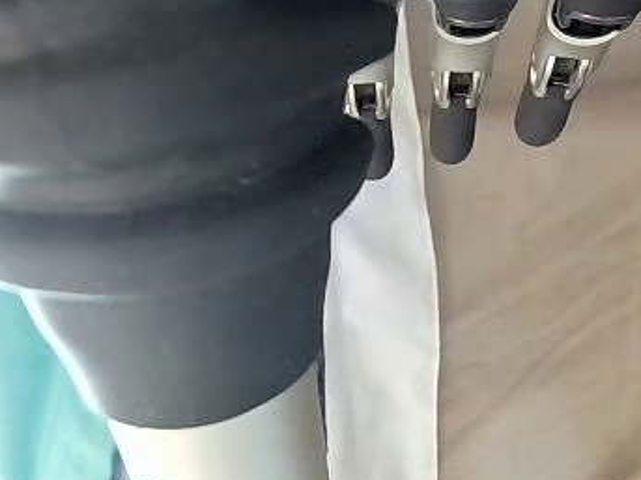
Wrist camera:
Q1. what is distance of the spot at pixel (x=154, y=288) to the camera
A1. 6.5 centimetres

Q2. what is distance of the spot at pixel (x=348, y=60) to the camera
A2. 6.1 centimetres

Q3. what is distance of the spot at pixel (x=120, y=324) to the camera
A3. 6.9 centimetres

Q4. what is distance of the spot at pixel (x=146, y=51) to the camera
A4. 5.0 centimetres

Q5. what is distance of the spot at pixel (x=569, y=68) to the camera
A5. 14.2 centimetres

Q6. what is distance of the spot at pixel (x=208, y=297) to the camera
A6. 6.8 centimetres

